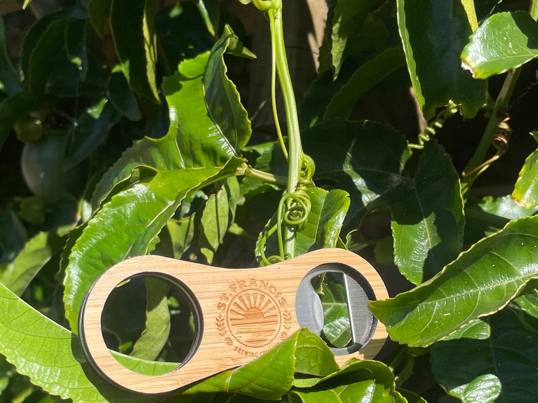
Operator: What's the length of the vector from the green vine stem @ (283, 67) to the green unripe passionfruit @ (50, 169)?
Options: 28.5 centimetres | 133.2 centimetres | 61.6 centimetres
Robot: 28.5 centimetres
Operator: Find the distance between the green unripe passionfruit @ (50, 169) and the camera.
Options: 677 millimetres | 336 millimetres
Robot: 677 millimetres
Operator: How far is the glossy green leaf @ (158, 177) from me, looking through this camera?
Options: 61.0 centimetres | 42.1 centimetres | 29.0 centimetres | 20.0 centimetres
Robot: 42.1 centimetres
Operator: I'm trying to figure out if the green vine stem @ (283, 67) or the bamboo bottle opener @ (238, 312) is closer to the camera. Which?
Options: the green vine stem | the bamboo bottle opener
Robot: the bamboo bottle opener
